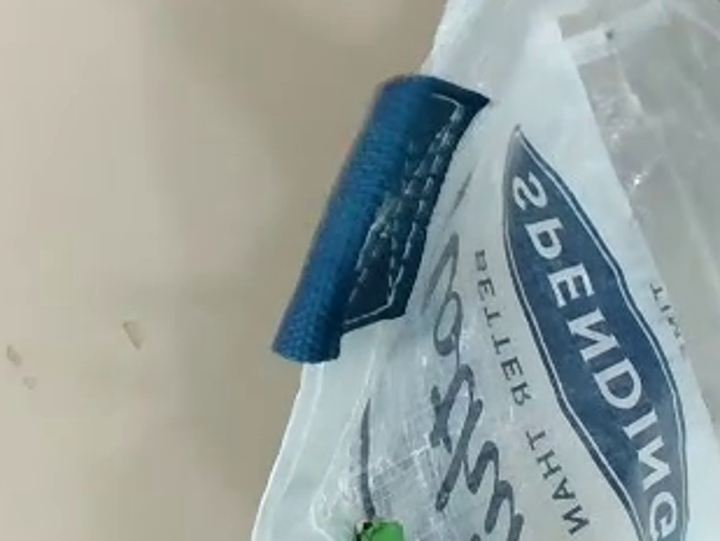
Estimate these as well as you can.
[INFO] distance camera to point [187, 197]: 14.8 inches
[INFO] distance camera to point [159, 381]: 14.5 inches
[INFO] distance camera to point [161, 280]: 14.6 inches
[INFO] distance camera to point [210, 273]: 14.7 inches
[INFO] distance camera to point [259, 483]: 14.3 inches
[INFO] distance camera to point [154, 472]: 14.3 inches
